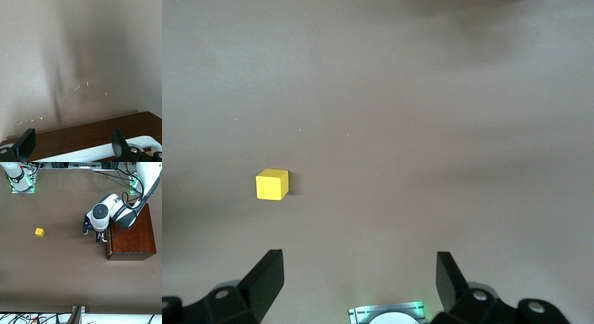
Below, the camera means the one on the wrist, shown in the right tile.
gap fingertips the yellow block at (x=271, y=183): 41 centimeters
